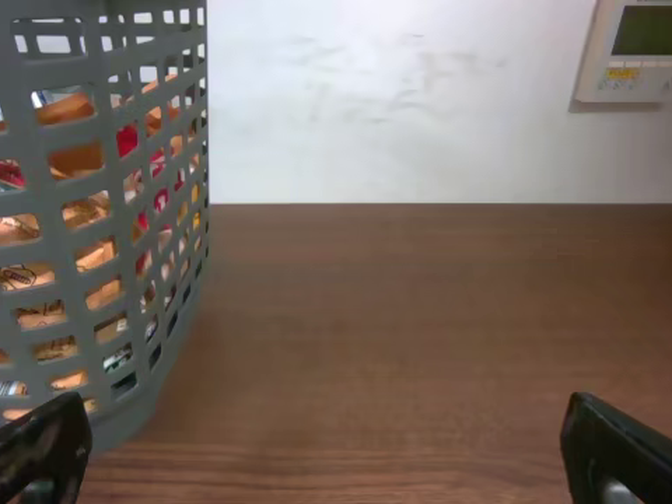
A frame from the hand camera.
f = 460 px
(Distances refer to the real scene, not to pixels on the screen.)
How long would a straight line from the spot at (175, 76) to the spot at (154, 164) be? Round it.

Straight line: 6 cm.

How far is the spot at (199, 445) from where the picture was taken? Round it.

About 28 cm from the camera.

The spot at (279, 177): less than 30 cm from camera? (Y/N)

N

Looking at this photo, what's the depth of the spot at (154, 164)? Round it.

Its depth is about 25 cm.

